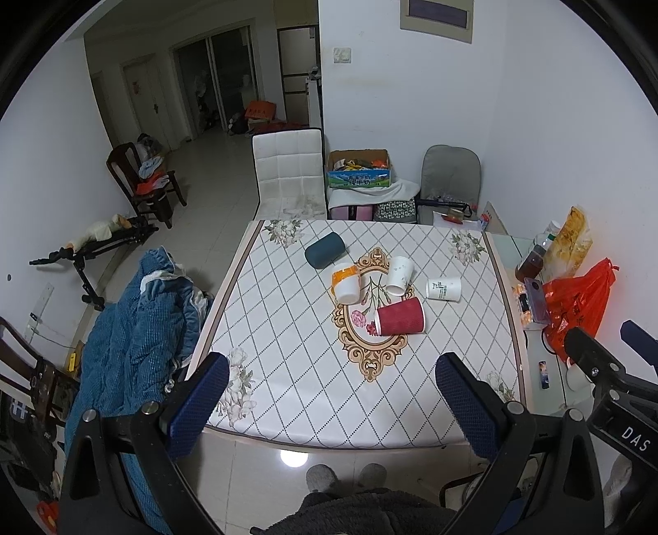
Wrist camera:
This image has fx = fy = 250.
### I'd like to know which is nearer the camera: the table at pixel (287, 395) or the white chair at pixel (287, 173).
table

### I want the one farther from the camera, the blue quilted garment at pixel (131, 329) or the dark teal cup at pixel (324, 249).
blue quilted garment

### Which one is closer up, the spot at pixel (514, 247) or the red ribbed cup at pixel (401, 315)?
red ribbed cup at pixel (401, 315)

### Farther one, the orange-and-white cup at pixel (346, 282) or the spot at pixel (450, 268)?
spot at pixel (450, 268)

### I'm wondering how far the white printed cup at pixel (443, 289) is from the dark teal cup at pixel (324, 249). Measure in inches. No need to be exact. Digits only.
14

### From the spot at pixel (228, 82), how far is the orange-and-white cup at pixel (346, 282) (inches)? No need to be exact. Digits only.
179

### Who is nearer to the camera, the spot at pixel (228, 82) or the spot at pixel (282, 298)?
spot at pixel (282, 298)

